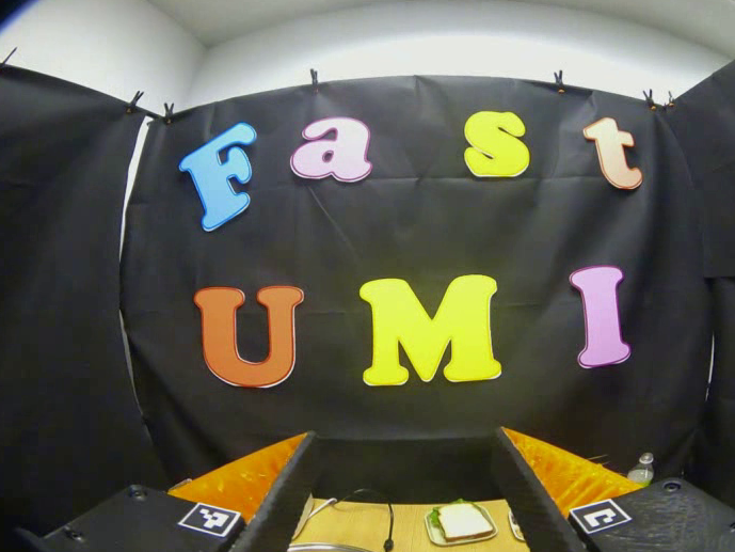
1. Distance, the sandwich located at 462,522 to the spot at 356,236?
76.7 cm
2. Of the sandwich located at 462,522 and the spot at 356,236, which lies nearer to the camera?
the sandwich located at 462,522
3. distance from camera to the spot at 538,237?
74.5 cm
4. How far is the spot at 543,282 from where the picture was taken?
73.2 cm
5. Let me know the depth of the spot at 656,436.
60.5 cm
